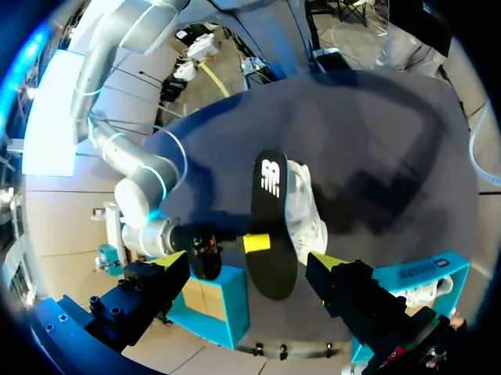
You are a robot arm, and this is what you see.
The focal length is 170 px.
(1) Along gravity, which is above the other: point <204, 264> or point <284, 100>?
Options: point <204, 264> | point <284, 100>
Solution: point <204, 264>
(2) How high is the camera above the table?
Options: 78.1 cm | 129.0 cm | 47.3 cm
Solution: 47.3 cm
